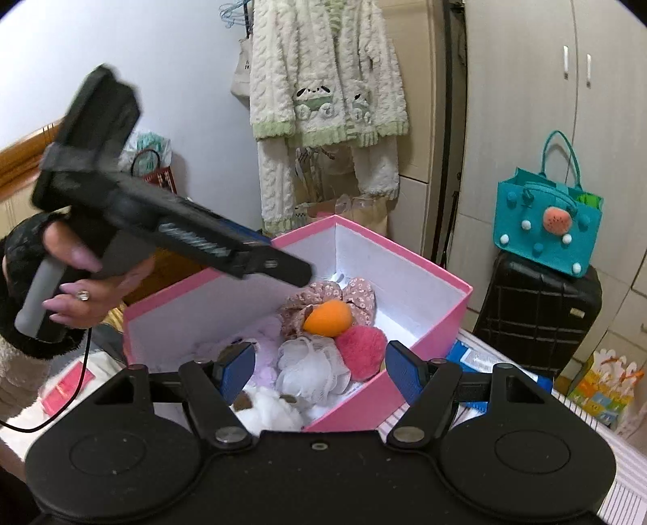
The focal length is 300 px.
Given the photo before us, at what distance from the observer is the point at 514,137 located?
2.185 feet

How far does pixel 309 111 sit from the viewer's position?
78.1 centimetres

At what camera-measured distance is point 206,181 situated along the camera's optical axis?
4.318ft

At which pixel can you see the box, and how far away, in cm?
(404, 250), 30.7 cm

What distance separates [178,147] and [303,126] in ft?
2.27

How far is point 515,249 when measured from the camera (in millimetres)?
680

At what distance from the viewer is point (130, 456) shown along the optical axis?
4.5cm

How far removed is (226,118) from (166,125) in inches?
11.35

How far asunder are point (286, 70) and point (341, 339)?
754 millimetres

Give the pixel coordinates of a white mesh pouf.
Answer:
(311, 372)

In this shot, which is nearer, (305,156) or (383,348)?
(383,348)

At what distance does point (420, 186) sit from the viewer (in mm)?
1113

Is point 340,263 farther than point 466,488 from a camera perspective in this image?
Yes

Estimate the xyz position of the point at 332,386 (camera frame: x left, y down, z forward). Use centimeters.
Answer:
(-1.2, 9.6, 26.0)

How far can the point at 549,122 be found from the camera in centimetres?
56.4

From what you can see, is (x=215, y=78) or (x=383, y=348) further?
(x=215, y=78)

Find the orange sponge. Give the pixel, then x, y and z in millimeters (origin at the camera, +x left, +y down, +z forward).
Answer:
(328, 319), at (-10, 41, 310)

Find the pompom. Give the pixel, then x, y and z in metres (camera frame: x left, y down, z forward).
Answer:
[362,351], at (-0.043, 0.071, 0.292)

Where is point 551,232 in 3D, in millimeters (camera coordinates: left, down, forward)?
(-559, -116, 557)

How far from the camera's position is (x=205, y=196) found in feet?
4.42

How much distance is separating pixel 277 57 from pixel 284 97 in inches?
4.96
